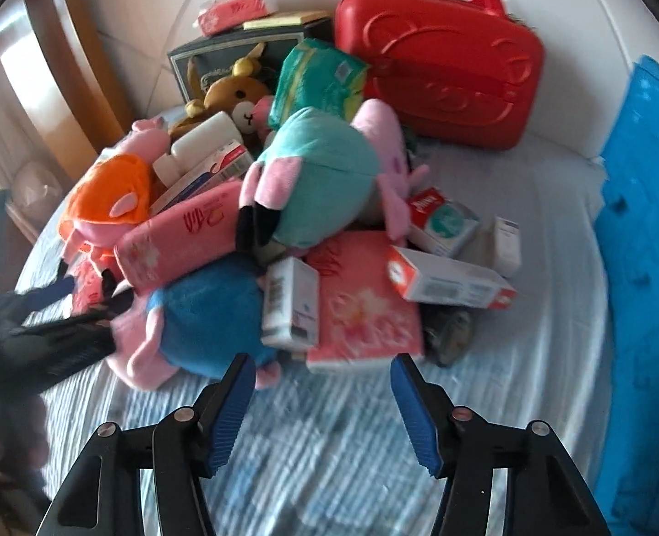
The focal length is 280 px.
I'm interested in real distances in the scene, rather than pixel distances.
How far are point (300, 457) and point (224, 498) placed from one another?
80mm

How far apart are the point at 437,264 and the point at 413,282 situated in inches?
1.12

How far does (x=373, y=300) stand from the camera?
0.196 metres

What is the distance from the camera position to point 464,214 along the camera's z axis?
0.259 meters

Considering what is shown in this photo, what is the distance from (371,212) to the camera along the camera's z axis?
0.217m

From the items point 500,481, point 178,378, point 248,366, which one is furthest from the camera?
point 178,378

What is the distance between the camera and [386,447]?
18.9cm

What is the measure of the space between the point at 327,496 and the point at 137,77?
3.114ft

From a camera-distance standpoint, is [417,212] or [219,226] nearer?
[219,226]

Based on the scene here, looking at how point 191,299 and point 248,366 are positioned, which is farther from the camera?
point 191,299

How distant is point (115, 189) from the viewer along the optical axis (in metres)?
0.204

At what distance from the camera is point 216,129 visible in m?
0.263

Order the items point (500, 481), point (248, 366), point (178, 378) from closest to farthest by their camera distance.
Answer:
1. point (248, 366)
2. point (500, 481)
3. point (178, 378)

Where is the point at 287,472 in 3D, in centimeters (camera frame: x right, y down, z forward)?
(-3.3, 16.2, 18.0)

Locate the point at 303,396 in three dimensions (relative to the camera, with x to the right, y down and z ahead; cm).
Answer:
(-2.1, 10.5, 21.4)

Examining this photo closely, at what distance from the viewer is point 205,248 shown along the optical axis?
0.575 ft

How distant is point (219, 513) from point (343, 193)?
10.87 inches

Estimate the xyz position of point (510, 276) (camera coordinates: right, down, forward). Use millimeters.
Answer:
(191, 7, 254)

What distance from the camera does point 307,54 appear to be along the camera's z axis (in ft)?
0.836

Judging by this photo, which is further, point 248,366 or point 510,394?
point 510,394

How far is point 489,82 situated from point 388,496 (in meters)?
0.473

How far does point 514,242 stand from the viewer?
0.826 ft

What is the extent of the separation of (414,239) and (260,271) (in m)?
0.141
